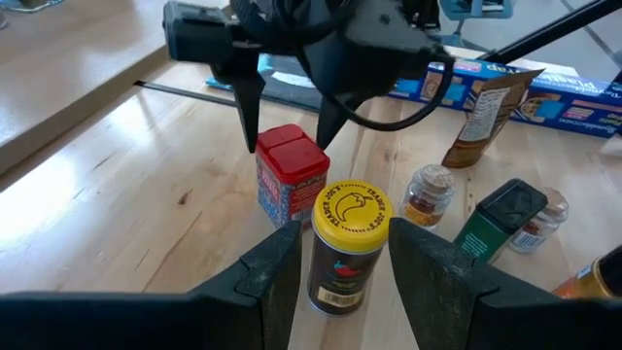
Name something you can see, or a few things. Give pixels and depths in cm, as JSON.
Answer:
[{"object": "yellow-lidded round jar", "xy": [347, 242], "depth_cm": 17.7}]

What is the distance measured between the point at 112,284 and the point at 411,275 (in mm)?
265

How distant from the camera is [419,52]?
0.514 feet

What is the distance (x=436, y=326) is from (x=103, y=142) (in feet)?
1.40

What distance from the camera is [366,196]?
196mm

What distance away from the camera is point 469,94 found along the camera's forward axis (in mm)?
460

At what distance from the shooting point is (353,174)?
0.37 metres

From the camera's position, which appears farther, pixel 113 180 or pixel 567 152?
pixel 567 152

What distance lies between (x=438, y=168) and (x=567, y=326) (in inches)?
10.60

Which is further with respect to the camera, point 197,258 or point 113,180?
point 113,180

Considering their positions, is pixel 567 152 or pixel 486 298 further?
pixel 567 152

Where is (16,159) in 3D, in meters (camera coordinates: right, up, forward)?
(-0.156, 0.009, 0.163)

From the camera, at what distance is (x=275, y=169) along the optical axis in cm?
25.4

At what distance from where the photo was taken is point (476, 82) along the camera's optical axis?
0.45 meters

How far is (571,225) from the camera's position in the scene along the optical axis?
333 mm

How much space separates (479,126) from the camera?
1.113 ft

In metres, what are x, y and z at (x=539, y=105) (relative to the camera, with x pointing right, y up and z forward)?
(0.324, 0.103, 0.445)

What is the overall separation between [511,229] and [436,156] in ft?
0.62
